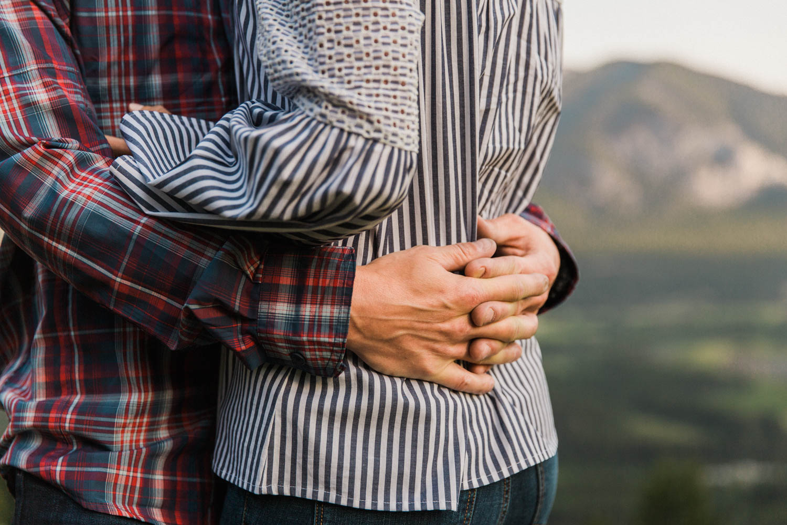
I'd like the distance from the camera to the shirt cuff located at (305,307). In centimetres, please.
74.9 centimetres
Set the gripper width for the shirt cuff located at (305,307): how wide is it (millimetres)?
77 millimetres
